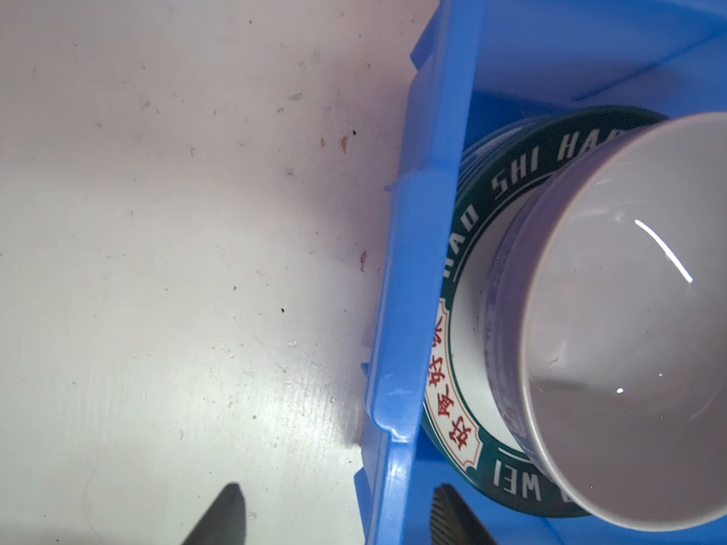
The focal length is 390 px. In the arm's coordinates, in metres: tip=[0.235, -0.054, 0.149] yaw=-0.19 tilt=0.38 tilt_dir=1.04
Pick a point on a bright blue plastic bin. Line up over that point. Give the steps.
Bright blue plastic bin: at (556, 30)
Spot straight below the gripper: (303, 351)
Error right in the picture ≈ 0.099 m
Error up in the picture ≈ 0.141 m
Picture right, in the arm's axes = (cos(yaw), sin(yaw)) = (cos(-0.19), sin(-0.19)) = (0.982, -0.189)
Picture up, in the arm's axes = (-sin(yaw), cos(yaw)) = (0.189, 0.982)
Move = error right × picture right + error up × picture up = 0.099 × (0.982, -0.189) + 0.141 × (0.189, 0.982) = (0.124, 0.120) m
Goal = tip + move = (0.235, -0.054) + (0.124, 0.120) = (0.359, 0.066) m
Length of the move = √(0.124² + 0.120²) = 0.173 m
Lined up already (within 0.02 m)? 0.173 ≥ 0.02, so no
